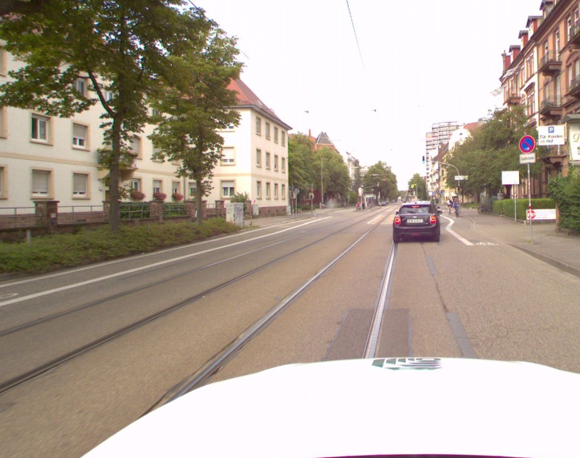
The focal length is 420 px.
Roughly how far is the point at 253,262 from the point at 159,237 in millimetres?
6958

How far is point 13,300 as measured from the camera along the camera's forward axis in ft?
29.0

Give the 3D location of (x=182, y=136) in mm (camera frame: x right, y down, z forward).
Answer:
(-4782, -4421, 21896)

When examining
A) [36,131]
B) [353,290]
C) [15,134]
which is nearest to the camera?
[353,290]

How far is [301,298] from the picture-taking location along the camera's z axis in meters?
6.92

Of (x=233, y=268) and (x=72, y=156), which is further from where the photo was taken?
(x=72, y=156)

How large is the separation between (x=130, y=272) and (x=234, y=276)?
3.06 m

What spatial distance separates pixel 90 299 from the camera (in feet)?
26.9

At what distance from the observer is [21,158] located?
25931 millimetres

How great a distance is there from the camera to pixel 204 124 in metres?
20.0

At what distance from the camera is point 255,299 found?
7088mm

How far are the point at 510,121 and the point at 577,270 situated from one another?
1087 inches

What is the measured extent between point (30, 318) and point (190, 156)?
54.2 ft

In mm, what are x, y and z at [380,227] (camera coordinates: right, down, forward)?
(5295, -31, 23845)

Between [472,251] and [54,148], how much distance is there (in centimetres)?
2490

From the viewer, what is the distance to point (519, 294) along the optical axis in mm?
6166

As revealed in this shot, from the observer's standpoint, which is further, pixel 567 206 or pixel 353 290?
pixel 567 206

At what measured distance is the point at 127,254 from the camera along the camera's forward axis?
14843 millimetres

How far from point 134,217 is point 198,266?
17504 mm

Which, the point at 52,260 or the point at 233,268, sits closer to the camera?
the point at 233,268

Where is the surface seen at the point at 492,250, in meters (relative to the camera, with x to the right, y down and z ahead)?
(6.03, 0.69, 11.63)

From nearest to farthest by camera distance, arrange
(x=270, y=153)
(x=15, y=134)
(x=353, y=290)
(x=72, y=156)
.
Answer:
(x=353, y=290), (x=15, y=134), (x=72, y=156), (x=270, y=153)

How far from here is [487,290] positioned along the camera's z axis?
6.52 metres
